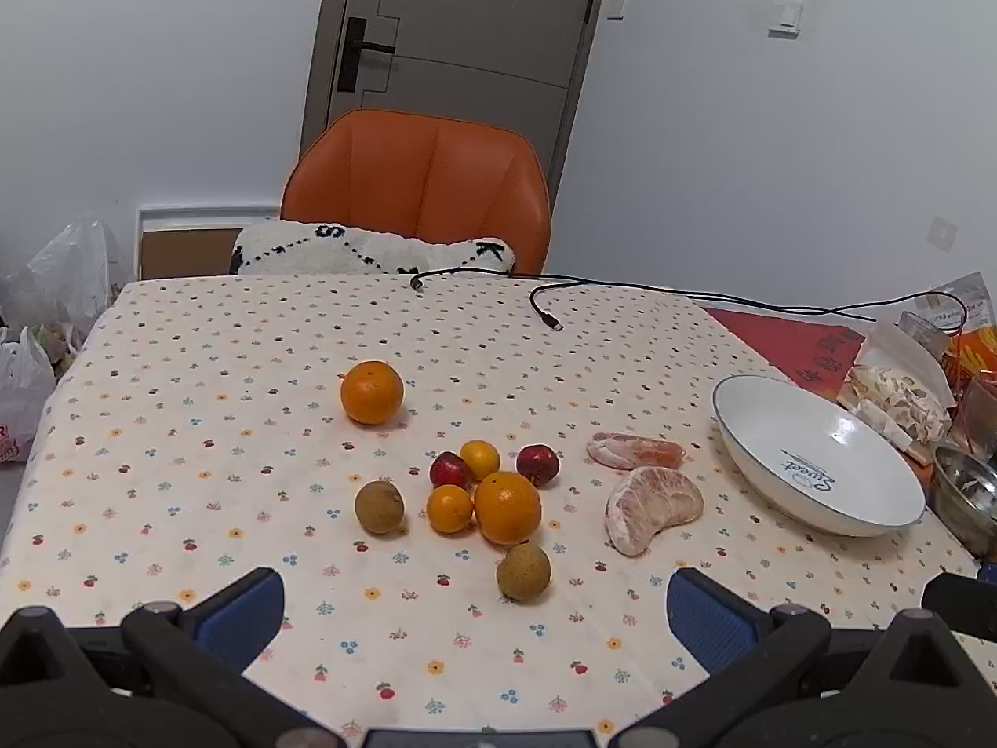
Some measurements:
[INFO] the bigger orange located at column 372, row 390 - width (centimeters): 4
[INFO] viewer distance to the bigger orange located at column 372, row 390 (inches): 15
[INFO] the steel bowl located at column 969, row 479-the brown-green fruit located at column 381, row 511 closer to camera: brown-green fruit
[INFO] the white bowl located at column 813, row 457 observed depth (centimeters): 46
